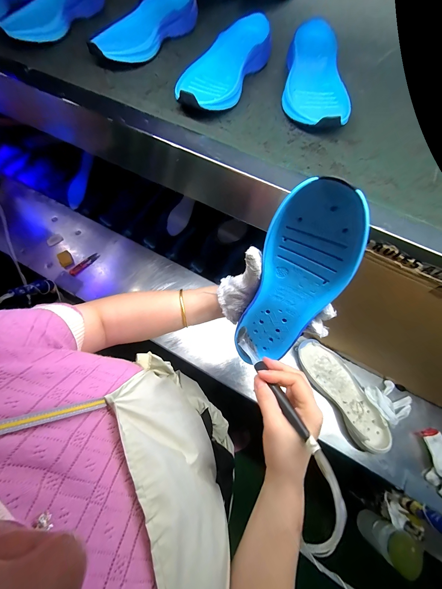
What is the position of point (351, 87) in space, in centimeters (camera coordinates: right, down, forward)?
(23.0, -36.4, 42.3)

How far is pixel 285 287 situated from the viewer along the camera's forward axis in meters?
0.283

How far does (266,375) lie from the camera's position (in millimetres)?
286

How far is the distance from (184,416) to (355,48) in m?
0.727

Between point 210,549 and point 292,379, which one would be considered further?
point 292,379

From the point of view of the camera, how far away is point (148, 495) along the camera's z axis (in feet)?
0.624

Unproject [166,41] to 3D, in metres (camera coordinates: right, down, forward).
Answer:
(-0.104, -0.488, 0.464)

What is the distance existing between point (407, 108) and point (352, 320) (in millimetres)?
443

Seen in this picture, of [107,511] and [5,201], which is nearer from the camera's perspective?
[107,511]

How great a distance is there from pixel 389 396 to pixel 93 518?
2.242 ft

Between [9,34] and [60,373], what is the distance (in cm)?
63.3

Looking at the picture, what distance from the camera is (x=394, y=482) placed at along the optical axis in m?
0.550

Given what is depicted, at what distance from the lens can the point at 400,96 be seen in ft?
1.349

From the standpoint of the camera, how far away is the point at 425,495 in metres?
0.541

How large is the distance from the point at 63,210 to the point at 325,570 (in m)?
1.155

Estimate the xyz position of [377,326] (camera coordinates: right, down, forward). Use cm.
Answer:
(38.8, 8.0, 59.6)

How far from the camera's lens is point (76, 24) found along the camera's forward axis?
48.9 centimetres

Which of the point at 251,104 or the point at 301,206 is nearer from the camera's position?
the point at 301,206

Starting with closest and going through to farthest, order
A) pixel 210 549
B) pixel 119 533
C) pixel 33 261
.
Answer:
pixel 119 533
pixel 210 549
pixel 33 261

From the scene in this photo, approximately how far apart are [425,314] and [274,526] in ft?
1.754

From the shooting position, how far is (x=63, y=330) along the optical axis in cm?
26.8

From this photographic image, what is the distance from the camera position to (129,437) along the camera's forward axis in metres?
0.209

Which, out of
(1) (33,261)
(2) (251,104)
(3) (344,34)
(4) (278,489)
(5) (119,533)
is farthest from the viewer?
(1) (33,261)
